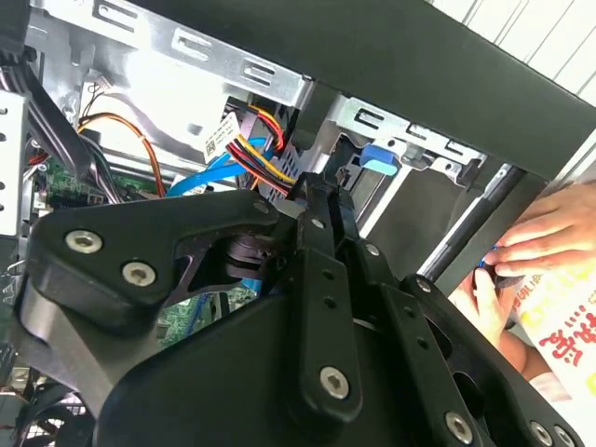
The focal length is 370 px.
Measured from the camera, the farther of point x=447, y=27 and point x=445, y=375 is point x=447, y=27.
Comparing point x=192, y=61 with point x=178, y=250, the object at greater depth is point x=192, y=61.
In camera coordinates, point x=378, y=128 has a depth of 14.7 centimeters.
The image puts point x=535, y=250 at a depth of 39.4 centimeters.
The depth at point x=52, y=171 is 28.0 centimeters.
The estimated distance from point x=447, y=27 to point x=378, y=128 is 4.1 centimeters.
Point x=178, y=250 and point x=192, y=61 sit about 6.7 centimeters from each other.
